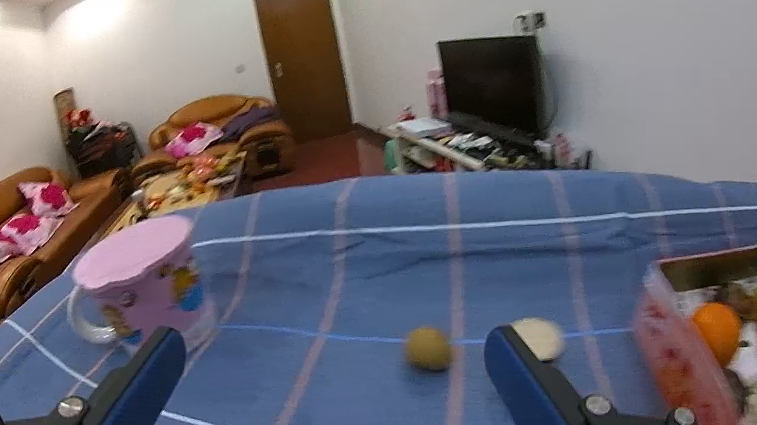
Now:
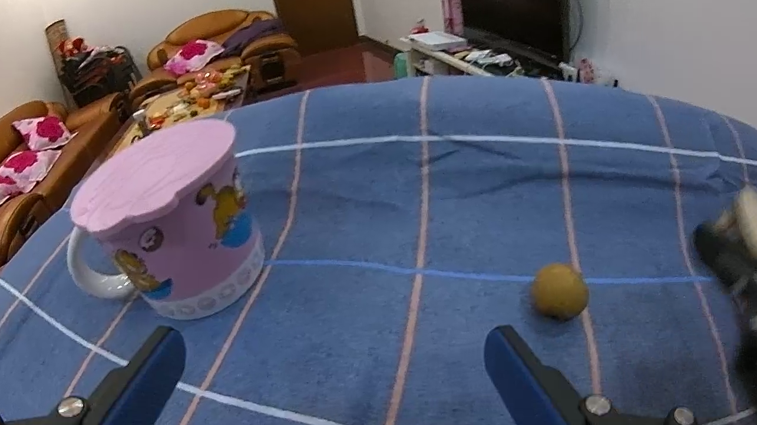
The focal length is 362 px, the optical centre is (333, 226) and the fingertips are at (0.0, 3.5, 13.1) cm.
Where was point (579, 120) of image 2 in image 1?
[475, 206]
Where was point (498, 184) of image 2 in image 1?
[397, 266]
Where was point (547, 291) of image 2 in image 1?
[415, 350]
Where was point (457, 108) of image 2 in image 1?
[371, 205]
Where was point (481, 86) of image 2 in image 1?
[397, 184]
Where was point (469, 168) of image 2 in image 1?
[374, 254]
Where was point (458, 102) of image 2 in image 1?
[373, 199]
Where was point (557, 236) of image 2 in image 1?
[442, 306]
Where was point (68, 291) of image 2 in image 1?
[65, 336]
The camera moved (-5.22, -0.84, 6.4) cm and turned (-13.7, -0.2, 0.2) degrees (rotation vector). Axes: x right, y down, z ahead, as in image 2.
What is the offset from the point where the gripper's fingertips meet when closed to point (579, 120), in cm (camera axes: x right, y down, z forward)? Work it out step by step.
In image 1: (475, 206)
Lens distortion: too large to triangulate
Depth by eye ≈ 19.0 cm
Right of the camera ≈ 16.2 cm
Down from the camera ≈ -7.0 cm
Offset = (right, down, depth) − fingertips = (16.2, -7.0, 19.0) − (0.0, 3.5, 13.1) = (16.2, -10.5, 5.9) cm
Would the fingertips close on that exact spot? no
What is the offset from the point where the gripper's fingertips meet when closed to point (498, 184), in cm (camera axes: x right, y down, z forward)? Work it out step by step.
In image 1: (397, 266)
Lens distortion: too large to triangulate
Depth by eye ≈ 20.5 cm
Right of the camera ≈ 10.1 cm
Down from the camera ≈ -2.6 cm
Offset = (right, down, depth) − fingertips = (10.1, -2.6, 20.5) − (0.0, 3.5, 13.1) = (10.1, -6.1, 7.4) cm
Would the fingertips close on that exact spot? no
